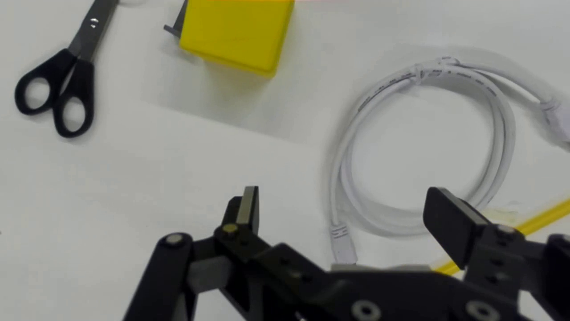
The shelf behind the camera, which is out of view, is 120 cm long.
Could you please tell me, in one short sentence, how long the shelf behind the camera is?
The shelf behind the camera is 120 cm long.
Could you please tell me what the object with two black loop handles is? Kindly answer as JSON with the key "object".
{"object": "scissors"}
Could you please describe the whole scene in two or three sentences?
A white surface holds a pair of black-handled scissors, a yellow block-like object, a coiled white cable and a thin yellow item at the right. The black jaws of a gripper reach in from the bottom of the view.
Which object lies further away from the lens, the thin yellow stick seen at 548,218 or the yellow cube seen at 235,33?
the thin yellow stick
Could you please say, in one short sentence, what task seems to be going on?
The gripper seems to be positioned over a tabletop, perhaps to pick up one of the items on it.
